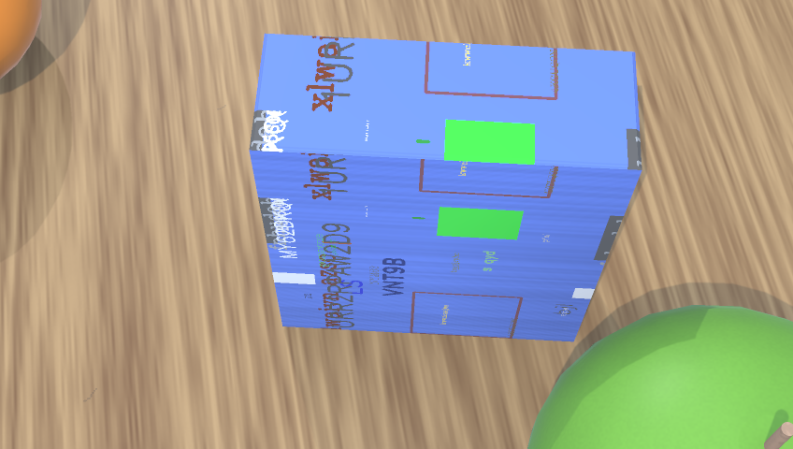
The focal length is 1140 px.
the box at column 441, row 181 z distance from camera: 22.8 cm.
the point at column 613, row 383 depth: 22.4 cm.
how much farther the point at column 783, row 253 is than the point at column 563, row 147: 9.0 cm.
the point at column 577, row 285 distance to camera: 26.7 cm.
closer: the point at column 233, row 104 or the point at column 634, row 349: The point at column 634, row 349.
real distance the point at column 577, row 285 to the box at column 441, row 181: 5.6 cm.
